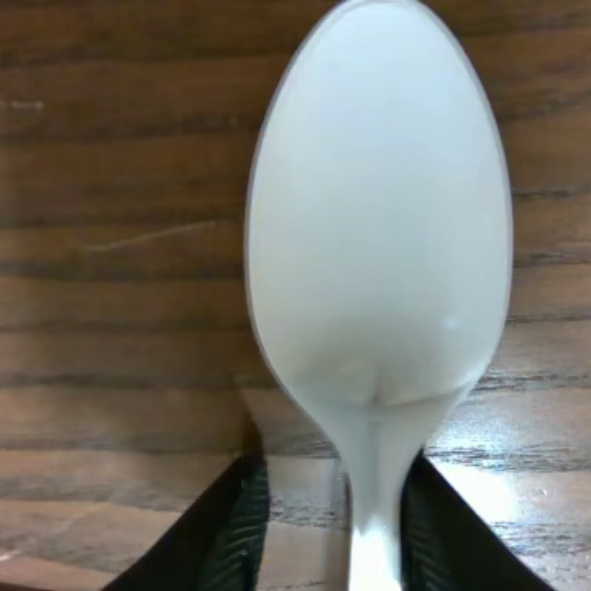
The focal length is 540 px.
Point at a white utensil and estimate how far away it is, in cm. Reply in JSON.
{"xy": [380, 245], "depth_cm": 7.7}
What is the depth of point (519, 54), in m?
0.075
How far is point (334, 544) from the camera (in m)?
0.104
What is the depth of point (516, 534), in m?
0.103
